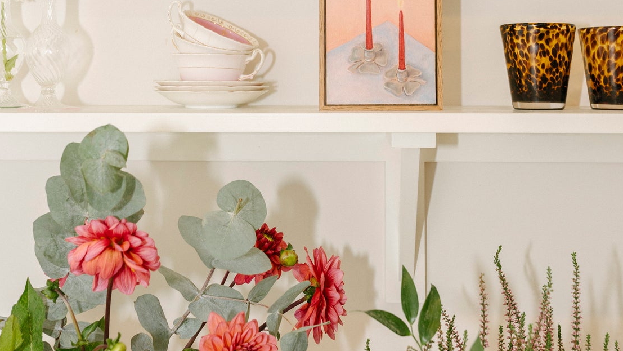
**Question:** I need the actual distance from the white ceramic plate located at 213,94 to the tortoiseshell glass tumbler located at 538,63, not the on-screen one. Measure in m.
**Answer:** 0.35 m.

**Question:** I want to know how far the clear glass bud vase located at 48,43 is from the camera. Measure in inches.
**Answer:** 52 in.

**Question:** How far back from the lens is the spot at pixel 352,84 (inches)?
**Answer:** 49 in.

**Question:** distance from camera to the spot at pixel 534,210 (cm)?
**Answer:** 138 cm.

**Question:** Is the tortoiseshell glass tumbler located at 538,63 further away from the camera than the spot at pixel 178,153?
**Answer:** No.

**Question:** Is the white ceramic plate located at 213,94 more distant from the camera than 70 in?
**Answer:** No.

